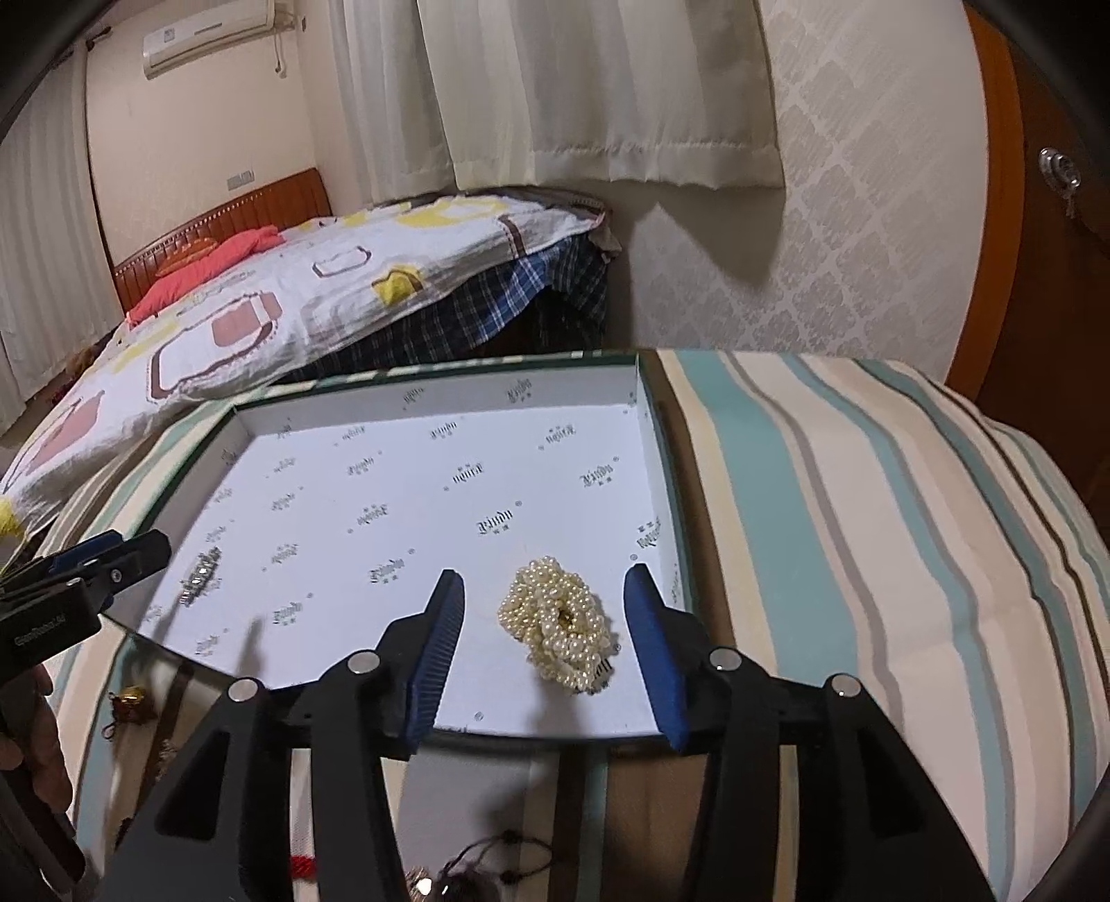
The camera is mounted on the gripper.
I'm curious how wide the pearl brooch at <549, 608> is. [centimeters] Something like 3.3 centimeters.
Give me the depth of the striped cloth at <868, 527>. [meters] Its depth is about 0.175 meters.
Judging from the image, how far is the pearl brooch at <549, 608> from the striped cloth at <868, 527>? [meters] The distance is about 0.174 meters.
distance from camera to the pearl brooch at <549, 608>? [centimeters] Looks like 15.4 centimeters.
